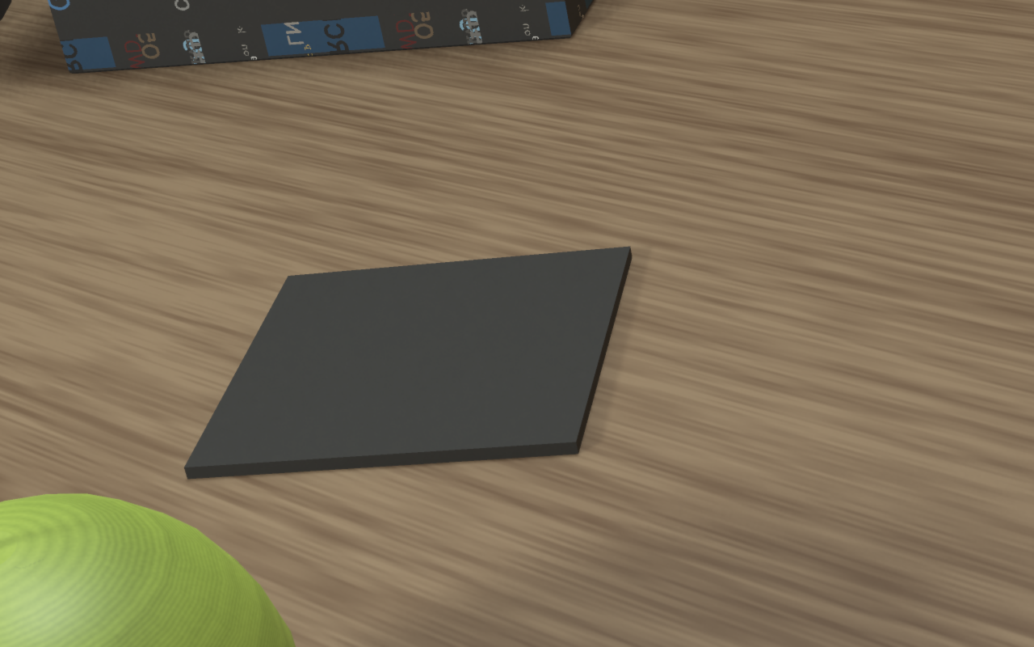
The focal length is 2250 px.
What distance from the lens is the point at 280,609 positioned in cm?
42.8

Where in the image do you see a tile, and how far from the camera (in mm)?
[420,366], 496 mm

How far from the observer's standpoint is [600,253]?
1.733 ft

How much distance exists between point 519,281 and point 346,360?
46 millimetres

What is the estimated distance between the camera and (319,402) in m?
0.490

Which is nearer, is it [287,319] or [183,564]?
[183,564]

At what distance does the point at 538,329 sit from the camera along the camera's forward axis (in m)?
0.501

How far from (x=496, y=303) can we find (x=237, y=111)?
173 millimetres

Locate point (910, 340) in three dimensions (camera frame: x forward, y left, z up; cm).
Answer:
(47.3, -8.3, -0.3)

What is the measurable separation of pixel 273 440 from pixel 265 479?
0.037ft

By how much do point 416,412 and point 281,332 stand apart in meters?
0.058

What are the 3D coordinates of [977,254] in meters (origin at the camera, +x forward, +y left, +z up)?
(0.500, -0.102, 0.015)

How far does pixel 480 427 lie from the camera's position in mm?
468

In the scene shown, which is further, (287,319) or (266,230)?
(266,230)

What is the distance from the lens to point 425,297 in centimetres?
52.5

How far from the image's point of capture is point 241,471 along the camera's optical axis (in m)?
0.474

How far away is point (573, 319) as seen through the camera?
0.502 m
